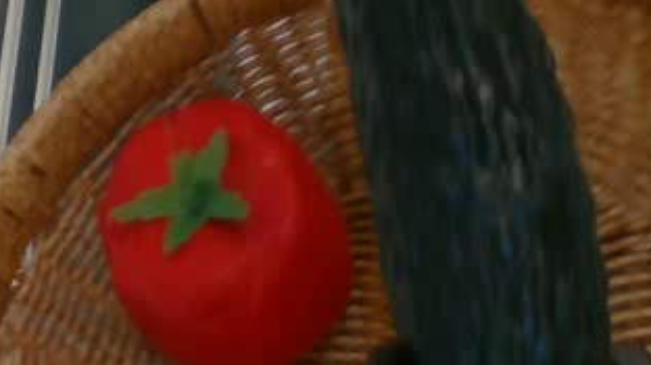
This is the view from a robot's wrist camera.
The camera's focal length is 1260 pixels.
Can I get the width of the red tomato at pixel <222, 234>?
Around 2.7 inches.

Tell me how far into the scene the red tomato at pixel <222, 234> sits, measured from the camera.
Around 13.5 inches.

